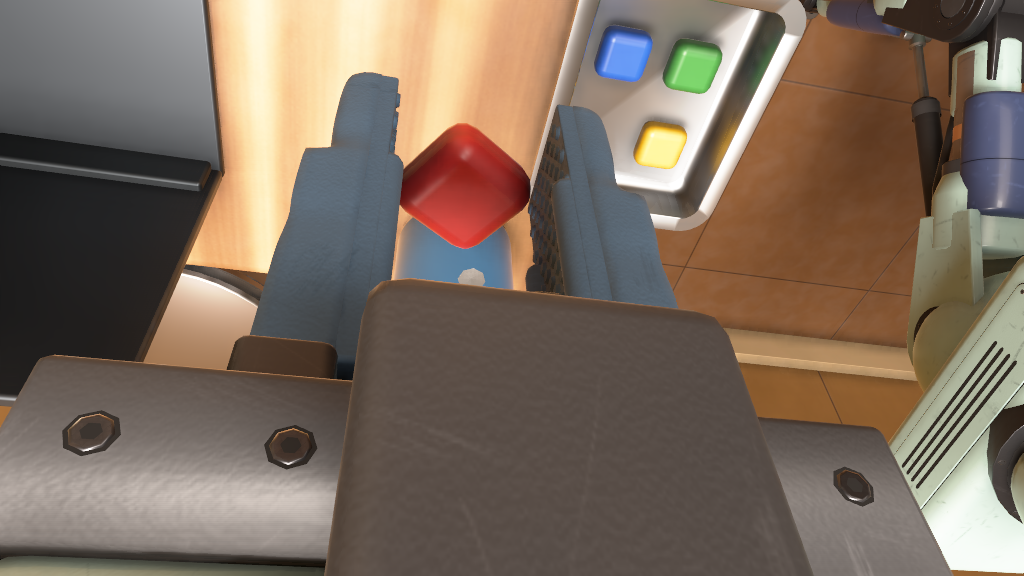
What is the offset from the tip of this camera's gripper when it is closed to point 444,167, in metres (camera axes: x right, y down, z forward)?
(-0.004, 0.007, -0.011)

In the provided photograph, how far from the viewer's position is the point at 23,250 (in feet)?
1.000

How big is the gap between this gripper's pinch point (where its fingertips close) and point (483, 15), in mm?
195

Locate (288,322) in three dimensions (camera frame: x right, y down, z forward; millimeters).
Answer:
(-29, 4, 90)

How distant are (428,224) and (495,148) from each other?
0.073ft

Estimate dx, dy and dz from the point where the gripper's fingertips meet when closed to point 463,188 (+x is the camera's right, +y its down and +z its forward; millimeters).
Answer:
(-1, 11, -8)

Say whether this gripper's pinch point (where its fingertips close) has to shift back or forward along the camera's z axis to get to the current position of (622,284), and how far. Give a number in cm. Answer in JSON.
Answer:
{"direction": "back", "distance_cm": 4.6}

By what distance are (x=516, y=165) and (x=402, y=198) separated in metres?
0.026

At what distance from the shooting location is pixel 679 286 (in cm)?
156.3

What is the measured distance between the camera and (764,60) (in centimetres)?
32.2

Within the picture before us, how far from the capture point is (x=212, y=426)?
0.067 meters

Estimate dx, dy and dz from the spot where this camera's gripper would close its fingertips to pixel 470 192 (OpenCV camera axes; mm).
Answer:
(1, 11, -7)

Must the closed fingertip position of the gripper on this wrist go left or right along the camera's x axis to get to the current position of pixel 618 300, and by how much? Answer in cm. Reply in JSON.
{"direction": "right", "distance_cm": 2.6}

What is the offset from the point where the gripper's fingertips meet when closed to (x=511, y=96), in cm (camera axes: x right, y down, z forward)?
(0.9, -6.6, 20.0)

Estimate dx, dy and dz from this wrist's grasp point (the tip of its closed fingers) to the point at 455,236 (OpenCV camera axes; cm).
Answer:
(-0.3, 2.0, 0.1)

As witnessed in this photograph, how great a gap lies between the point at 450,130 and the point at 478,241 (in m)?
0.026

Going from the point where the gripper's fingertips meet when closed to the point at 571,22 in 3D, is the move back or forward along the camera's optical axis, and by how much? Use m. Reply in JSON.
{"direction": "forward", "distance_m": 0.150}

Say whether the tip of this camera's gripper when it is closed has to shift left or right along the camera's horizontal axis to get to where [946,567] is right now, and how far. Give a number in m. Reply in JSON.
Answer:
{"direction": "right", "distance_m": 0.055}

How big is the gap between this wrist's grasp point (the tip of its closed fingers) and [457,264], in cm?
20.7

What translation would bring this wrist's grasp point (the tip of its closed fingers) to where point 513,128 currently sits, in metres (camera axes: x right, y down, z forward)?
(0.010, -0.053, 0.213)
